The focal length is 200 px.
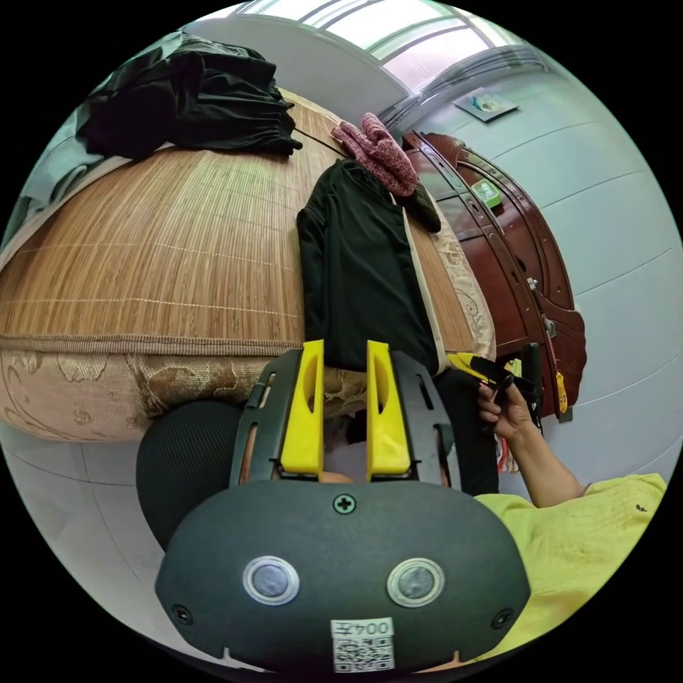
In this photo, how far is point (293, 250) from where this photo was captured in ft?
0.889

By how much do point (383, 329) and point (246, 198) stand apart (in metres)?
0.313

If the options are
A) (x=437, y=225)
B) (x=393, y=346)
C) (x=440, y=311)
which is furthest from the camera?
(x=437, y=225)

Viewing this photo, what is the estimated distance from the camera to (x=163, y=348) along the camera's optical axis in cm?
13.5

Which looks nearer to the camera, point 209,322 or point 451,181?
point 209,322

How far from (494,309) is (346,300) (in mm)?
922

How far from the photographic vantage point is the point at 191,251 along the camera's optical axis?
17.2cm

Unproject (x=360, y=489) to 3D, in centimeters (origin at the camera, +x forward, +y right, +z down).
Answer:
(5.0, 0.5, 4.1)

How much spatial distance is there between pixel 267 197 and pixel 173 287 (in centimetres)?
23.3

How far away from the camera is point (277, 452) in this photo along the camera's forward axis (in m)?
0.064

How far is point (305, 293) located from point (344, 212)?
24.3 centimetres

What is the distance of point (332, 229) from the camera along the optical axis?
0.305 metres

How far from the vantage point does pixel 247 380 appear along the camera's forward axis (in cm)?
18.9

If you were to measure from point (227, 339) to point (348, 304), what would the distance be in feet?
0.576

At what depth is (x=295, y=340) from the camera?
8.98 inches

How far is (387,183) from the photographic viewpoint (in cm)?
61.6

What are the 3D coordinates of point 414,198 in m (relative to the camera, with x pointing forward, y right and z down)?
(0.698, 0.301, -0.642)

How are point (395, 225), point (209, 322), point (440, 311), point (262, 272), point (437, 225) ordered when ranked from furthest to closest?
point (437, 225), point (440, 311), point (395, 225), point (262, 272), point (209, 322)

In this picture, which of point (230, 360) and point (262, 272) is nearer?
point (230, 360)

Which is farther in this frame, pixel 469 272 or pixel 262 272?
pixel 469 272

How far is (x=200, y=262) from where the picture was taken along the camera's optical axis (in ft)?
0.584

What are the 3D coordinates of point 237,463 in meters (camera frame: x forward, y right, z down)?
(0.060, -0.039, 0.042)

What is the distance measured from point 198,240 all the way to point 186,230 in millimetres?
23
